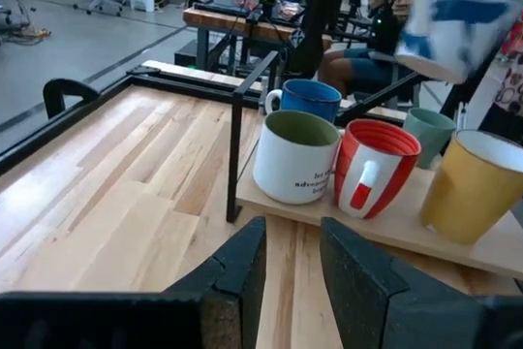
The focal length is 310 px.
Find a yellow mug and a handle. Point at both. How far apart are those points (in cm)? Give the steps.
Yellow mug: at (489, 171), depth ≈ 32.4 cm
Handle: at (370, 173), depth ≈ 32.9 cm
Offset in the image plane ≈ 12.4 cm
Depth offset = 32.9 - 32.4 = 0.5 cm
Distance = sqrt(offset in the image plane^2 + depth offset^2) = sqrt(12.4^2 + 0.5^2) = 12.4 cm
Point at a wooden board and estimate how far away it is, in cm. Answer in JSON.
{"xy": [504, 253], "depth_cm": 39.2}
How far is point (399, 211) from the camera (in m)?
0.429
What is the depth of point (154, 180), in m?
0.465
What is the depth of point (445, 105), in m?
0.690
